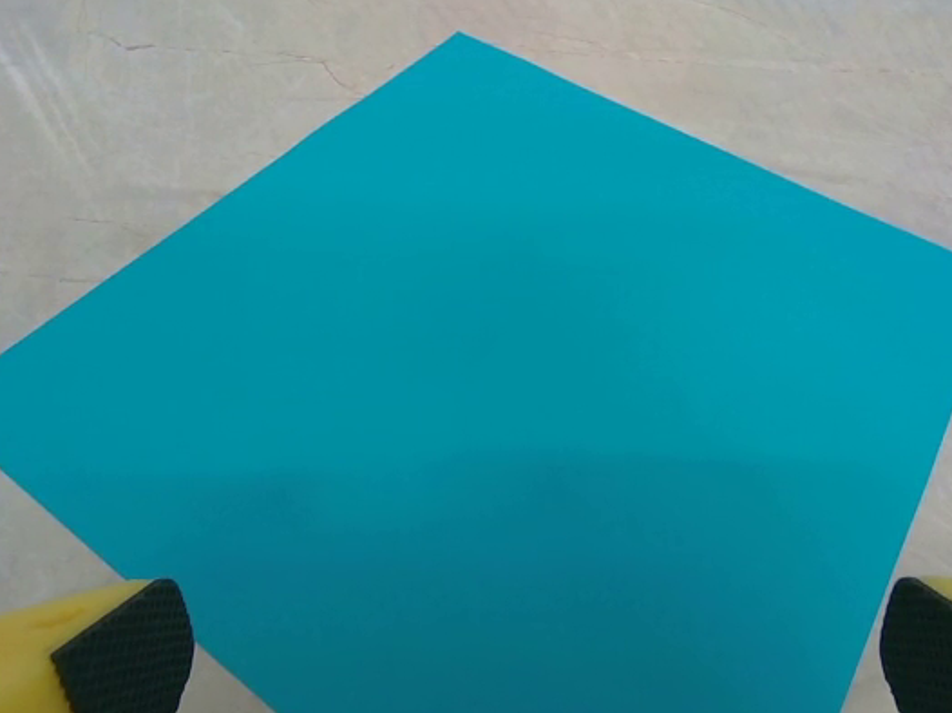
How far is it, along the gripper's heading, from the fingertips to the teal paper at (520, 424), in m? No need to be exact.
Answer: 0.07 m
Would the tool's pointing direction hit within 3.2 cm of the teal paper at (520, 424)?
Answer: yes
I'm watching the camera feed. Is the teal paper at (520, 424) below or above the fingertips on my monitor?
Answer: above
